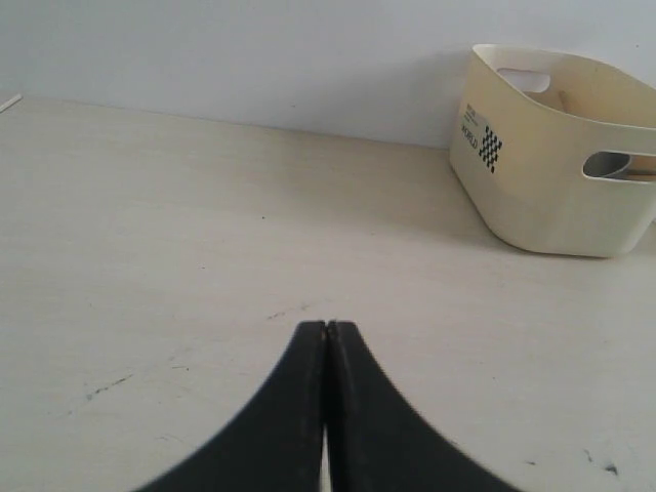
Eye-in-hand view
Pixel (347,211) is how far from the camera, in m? 0.515
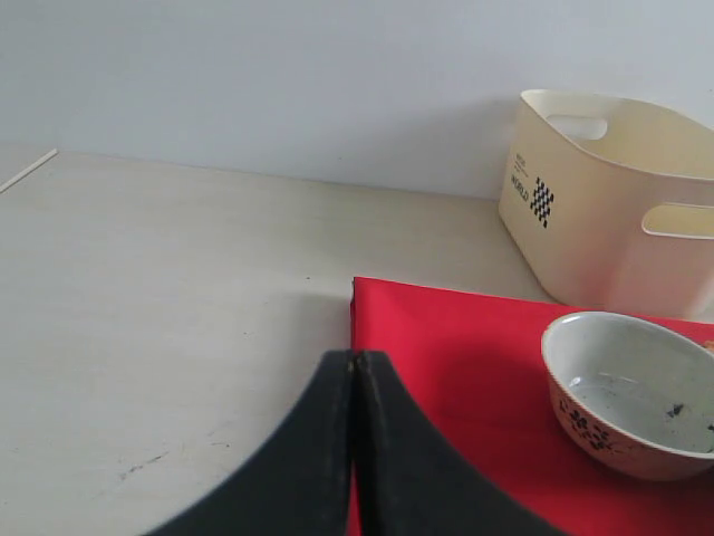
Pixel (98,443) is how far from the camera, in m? 0.308
